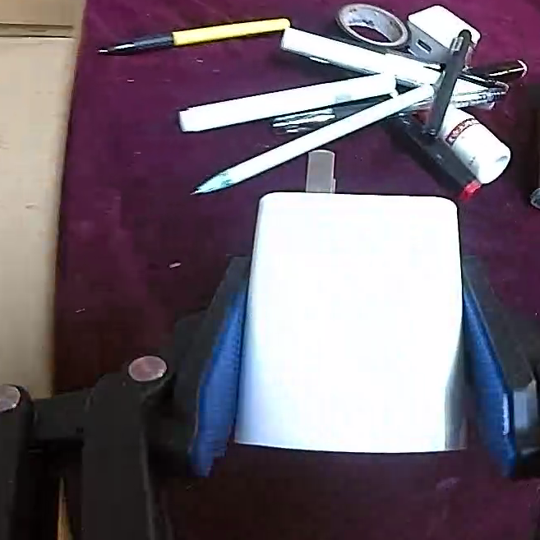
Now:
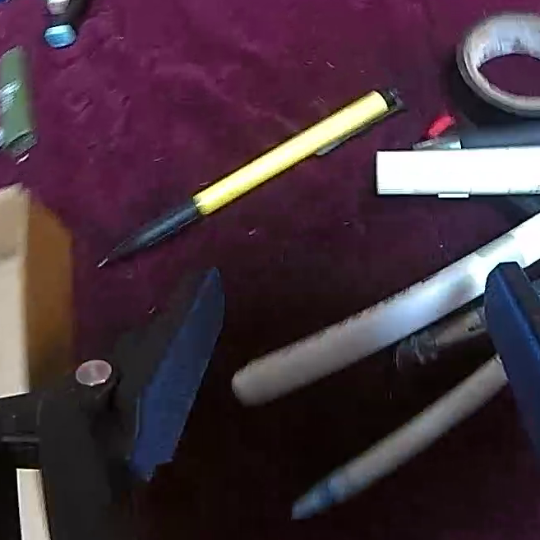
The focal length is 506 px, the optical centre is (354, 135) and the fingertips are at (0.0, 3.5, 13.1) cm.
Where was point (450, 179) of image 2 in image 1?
[318, 52]
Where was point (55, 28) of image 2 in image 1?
out of view
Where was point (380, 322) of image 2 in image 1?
[270, 103]
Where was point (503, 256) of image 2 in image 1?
[339, 86]
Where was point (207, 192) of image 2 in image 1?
[179, 33]
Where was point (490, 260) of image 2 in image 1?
[331, 91]
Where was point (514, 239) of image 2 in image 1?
[346, 81]
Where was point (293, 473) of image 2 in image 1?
[202, 169]
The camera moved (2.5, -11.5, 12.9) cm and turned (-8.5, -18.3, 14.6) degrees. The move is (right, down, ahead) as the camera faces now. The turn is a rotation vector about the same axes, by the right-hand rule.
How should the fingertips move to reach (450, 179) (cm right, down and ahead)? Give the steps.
Match in image 1: (318, 52)
Lens distortion: small
Without the rotation = (318, 52) rotated by (8.5, 18.3, -14.6) degrees = (451, -39)
Shift in y = -39 - 179 = -218 px
Pixels from centre = -39 - 135 = -174 px
Depth = (focal length * move down - pixels from centre * move ahead) / shift = (506 * (-11.5) - (-174) * 12.9) / (-218) = (-5819 - (-2244.6)) / (-218) = -3574.4 / (-218) = 16.4 cm
Right of the camera = (x - centre x) * depth / focal length = (450 - 354) * 16.4 / 506 = 3.1 cm
Down from the camera = (y - centre y) * depth / focal length = (179 - 135) * 16.4 / 506 = 1.4 cm
Offset = (right, down, depth) - fingertips = (3.1, 1.4, 16.4) - (0.0, 3.5, 13.1) = (3.1, -2.1, 3.3) cm
Would closing now pinch that exact spot? no
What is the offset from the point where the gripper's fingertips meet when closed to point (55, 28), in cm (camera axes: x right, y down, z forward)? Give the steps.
Match in image 1: out of view, so can't triangulate
Depth ≈ 25.9 cm
Right of the camera ≈ -17.8 cm
Down from the camera ≈ -6.4 cm
Offset = (right, down, depth) - fingertips = (-17.8, -6.4, 25.9) - (0.0, 3.5, 13.1) = (-17.8, -9.9, 12.8) cm
Would closing now pinch that exact spot? no
